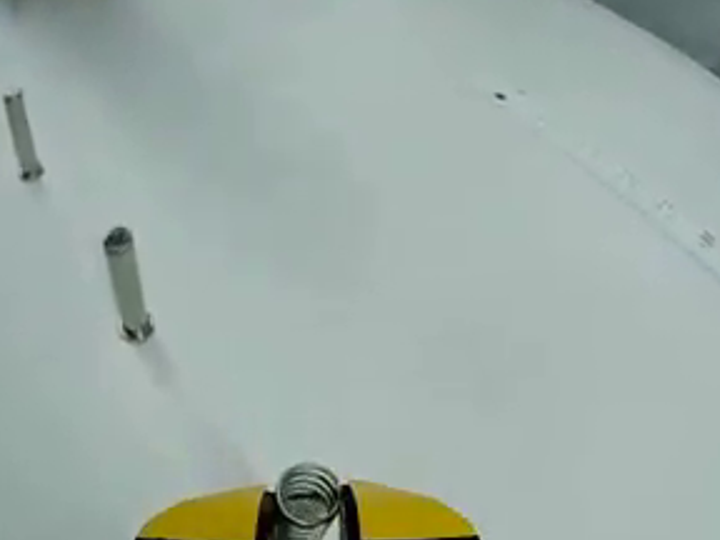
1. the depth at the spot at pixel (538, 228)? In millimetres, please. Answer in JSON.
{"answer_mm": 323}
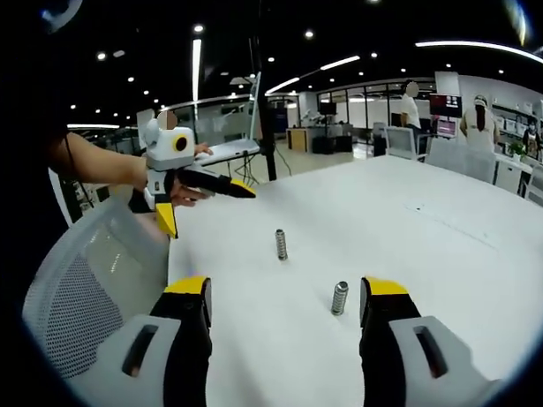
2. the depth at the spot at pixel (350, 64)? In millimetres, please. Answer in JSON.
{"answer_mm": 4085}
